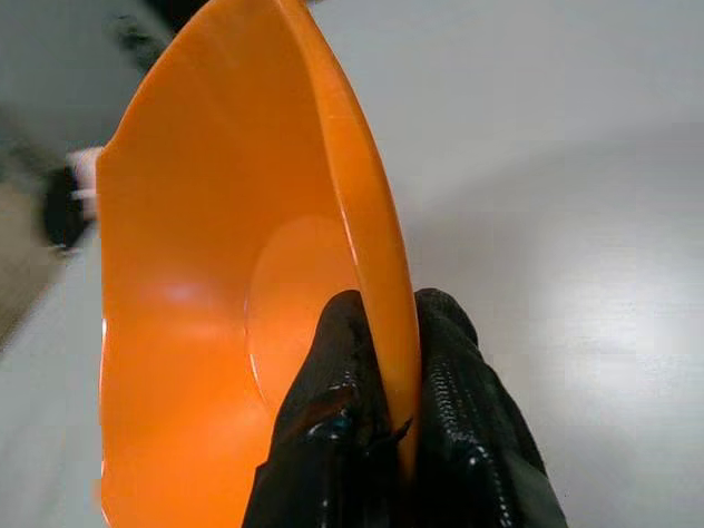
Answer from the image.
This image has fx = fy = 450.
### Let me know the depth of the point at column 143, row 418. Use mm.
Roughly 199 millimeters.

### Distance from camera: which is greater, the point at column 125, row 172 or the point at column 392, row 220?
The more distant is the point at column 125, row 172.

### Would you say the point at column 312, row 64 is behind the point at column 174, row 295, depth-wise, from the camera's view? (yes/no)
No.

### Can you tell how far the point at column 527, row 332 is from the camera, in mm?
It's about 185 millimeters away.

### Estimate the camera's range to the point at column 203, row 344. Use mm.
203 millimeters or so.

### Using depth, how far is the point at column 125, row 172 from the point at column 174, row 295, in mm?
approx 58 millimeters

